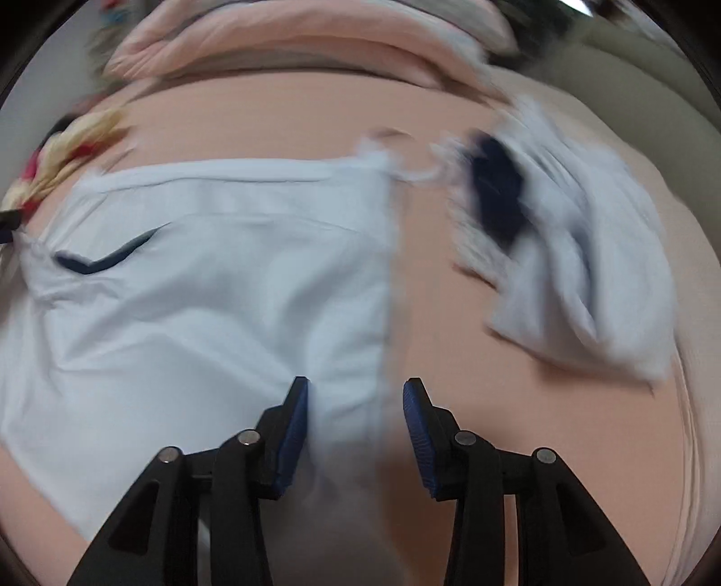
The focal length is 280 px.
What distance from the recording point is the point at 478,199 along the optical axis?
0.528 ft

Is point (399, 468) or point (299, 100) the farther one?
point (299, 100)

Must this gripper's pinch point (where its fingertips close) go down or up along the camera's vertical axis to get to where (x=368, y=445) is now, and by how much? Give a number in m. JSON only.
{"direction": "down", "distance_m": 0.024}

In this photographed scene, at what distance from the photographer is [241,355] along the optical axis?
0.400 ft

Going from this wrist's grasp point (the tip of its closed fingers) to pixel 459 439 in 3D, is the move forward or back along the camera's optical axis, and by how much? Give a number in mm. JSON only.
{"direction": "back", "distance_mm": 57}

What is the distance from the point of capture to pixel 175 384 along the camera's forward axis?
4.33 inches

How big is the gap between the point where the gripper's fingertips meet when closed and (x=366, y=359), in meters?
0.013

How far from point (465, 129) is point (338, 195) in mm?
250

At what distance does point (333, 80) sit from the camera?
1.230 feet

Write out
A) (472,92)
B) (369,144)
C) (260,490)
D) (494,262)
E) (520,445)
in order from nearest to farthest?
(260,490)
(520,445)
(494,262)
(369,144)
(472,92)

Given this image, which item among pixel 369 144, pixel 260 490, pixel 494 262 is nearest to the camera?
pixel 260 490

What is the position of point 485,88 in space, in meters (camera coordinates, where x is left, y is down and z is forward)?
(-0.270, -0.477, 0.412)

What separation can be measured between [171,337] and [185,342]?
0.010 metres

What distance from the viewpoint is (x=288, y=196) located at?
0.621 feet

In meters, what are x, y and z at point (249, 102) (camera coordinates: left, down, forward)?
(0.167, -0.314, 0.309)

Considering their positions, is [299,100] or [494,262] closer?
[494,262]

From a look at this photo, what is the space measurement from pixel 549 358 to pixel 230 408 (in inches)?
7.05

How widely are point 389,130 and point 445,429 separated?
0.304 meters

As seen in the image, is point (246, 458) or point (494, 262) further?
point (494, 262)

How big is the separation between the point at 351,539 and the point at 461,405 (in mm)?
85

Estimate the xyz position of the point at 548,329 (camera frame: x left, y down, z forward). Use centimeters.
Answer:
(-10.7, 1.1, 13.2)

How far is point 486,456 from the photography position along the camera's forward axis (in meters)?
0.063

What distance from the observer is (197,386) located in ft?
0.365

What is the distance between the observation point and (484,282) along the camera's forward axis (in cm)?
16.7

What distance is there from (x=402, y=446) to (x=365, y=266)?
96 millimetres

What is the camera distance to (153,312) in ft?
0.408

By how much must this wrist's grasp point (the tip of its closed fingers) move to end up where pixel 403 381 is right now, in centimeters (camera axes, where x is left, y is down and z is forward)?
(-2.0, -0.1, 0.5)
